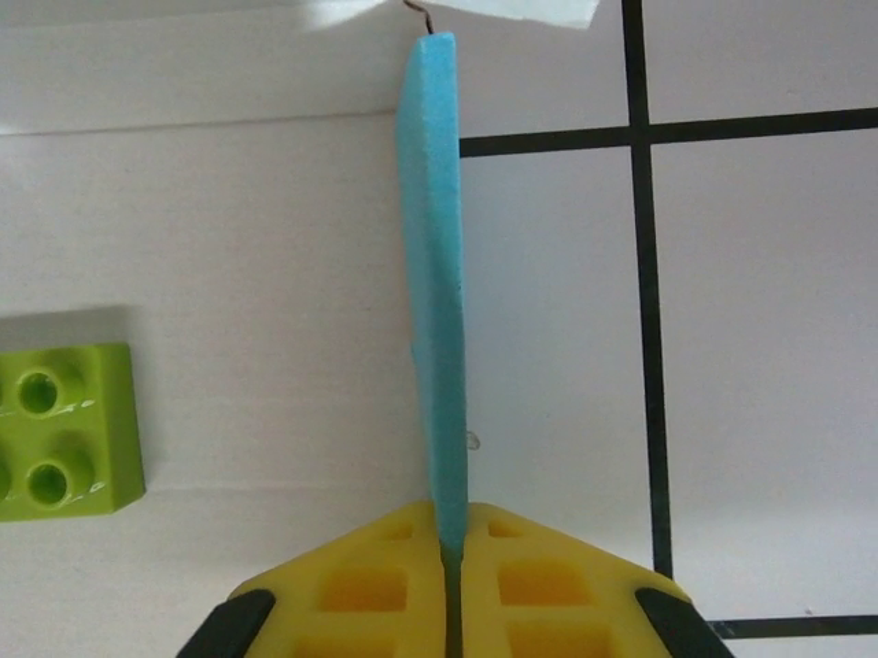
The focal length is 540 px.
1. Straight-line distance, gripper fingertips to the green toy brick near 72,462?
0.070 m
